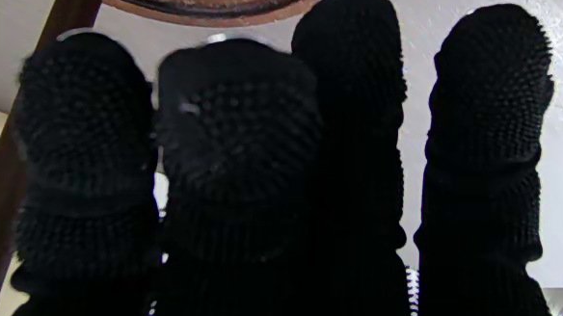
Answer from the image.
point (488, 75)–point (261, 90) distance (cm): 5.2
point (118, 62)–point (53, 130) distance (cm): 1.4
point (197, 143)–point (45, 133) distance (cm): 2.6
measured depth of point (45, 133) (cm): 8.0
